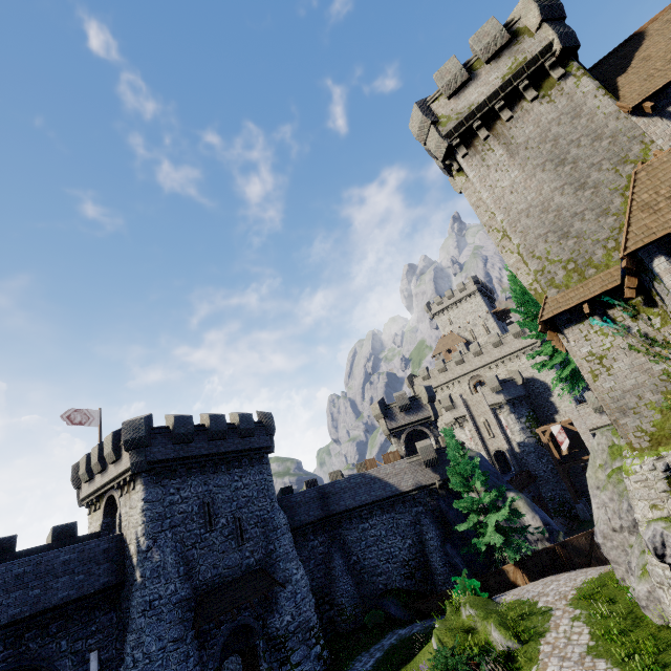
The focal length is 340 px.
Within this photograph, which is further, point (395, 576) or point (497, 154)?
point (395, 576)

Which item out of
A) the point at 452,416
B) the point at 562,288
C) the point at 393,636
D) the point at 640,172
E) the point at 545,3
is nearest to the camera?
the point at 640,172

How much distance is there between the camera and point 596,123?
14.2 metres

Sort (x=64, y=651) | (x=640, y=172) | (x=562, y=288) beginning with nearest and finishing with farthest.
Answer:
1. (x=640, y=172)
2. (x=562, y=288)
3. (x=64, y=651)

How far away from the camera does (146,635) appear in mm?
16984

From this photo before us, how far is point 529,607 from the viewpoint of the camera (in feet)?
50.7

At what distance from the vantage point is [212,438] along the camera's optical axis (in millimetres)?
24047

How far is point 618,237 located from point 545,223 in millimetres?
2699

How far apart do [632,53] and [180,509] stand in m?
33.9

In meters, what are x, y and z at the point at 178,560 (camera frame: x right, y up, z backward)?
(-9.12, -13.09, -19.53)

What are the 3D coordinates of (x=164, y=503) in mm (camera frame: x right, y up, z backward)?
(-10522, -10329, -20594)

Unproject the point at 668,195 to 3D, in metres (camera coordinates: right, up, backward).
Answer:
(10.27, 4.32, -10.35)

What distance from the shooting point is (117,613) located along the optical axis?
19.2 m

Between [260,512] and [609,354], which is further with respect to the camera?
[260,512]

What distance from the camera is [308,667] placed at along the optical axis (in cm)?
2095

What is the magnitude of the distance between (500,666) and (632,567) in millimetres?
6390

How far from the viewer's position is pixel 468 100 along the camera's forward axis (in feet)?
57.7

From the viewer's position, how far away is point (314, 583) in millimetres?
27219

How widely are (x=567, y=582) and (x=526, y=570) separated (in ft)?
15.1

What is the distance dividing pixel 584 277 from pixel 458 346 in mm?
50440

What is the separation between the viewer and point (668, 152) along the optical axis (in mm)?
11367

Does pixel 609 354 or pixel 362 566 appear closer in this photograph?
pixel 609 354

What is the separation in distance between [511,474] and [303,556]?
91.7ft
